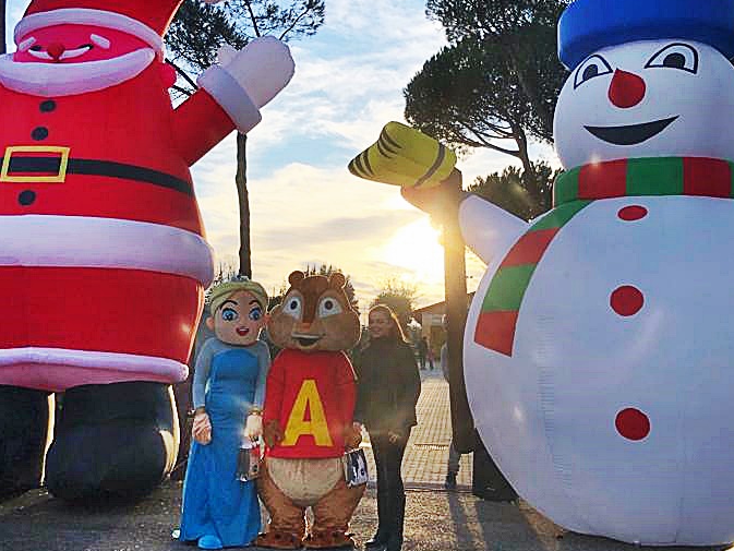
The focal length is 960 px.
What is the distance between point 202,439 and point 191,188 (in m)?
1.97

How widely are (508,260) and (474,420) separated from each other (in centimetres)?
102

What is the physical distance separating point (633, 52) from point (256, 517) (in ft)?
11.6

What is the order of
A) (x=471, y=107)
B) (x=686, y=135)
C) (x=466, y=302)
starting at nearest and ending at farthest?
(x=686, y=135), (x=466, y=302), (x=471, y=107)

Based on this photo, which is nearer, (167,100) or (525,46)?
(167,100)

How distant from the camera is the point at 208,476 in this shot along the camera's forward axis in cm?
562

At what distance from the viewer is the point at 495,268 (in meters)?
5.87

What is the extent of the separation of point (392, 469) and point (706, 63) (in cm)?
299

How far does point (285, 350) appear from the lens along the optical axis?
18.5ft

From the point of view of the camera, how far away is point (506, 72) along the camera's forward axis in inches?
721

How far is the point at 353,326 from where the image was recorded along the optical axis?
18.7 feet

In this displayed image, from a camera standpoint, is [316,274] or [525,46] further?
[525,46]

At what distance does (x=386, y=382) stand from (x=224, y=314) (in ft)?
3.45

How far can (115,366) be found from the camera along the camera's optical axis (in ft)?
20.2

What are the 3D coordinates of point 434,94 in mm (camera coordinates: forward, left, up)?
(20416, -1450, 3878)

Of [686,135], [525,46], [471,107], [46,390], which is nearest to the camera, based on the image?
[686,135]

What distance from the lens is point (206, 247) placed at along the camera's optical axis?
675 cm

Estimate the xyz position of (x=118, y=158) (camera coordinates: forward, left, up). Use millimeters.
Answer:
(6301, 1610, 759)

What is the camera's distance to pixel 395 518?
5476 mm

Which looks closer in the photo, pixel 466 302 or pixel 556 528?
pixel 556 528

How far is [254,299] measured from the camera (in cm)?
585

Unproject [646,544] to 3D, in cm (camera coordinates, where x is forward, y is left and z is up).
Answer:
(518, -151, -146)

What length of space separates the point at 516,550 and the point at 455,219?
7.16 feet
